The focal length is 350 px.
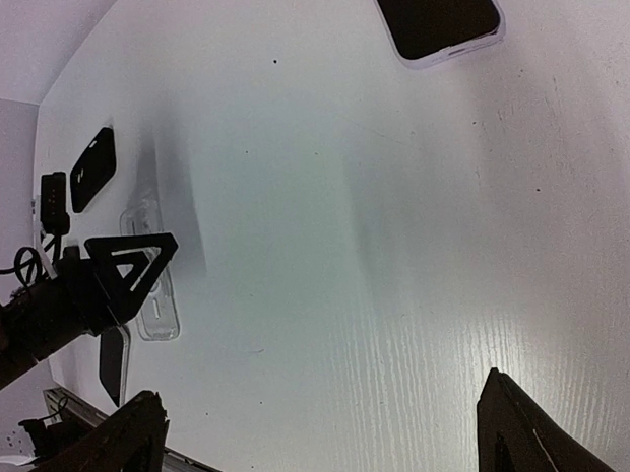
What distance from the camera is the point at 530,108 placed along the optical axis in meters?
0.17

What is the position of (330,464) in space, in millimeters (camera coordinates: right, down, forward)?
(13, 182, 238)

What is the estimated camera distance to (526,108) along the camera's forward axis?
167 mm

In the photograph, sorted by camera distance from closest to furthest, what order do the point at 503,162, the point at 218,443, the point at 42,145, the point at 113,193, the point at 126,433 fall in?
the point at 126,433 → the point at 503,162 → the point at 218,443 → the point at 113,193 → the point at 42,145

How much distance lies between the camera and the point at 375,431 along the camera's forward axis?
219 millimetres

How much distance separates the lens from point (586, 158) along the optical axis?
150mm

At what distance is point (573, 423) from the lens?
0.15 metres

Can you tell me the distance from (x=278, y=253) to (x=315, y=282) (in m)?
0.04

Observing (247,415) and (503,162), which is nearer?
(503,162)

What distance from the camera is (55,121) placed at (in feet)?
1.90

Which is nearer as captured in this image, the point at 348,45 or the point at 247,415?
the point at 348,45

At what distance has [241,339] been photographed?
0.28 metres

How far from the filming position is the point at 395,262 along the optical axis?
21.3cm

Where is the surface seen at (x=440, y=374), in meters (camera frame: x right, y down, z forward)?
(0.078, 0.086, 0.196)

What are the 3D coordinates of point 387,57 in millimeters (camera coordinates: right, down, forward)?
(49, -120, 210)

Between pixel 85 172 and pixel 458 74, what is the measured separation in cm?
50.0

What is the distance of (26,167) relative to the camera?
676 millimetres

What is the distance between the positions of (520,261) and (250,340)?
0.691 ft

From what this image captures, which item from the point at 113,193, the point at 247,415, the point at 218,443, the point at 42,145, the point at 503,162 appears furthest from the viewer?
the point at 42,145

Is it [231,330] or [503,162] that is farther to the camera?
[231,330]

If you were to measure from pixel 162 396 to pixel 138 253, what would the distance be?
0.20 m

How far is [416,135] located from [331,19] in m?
0.12

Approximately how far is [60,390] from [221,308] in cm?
65.4
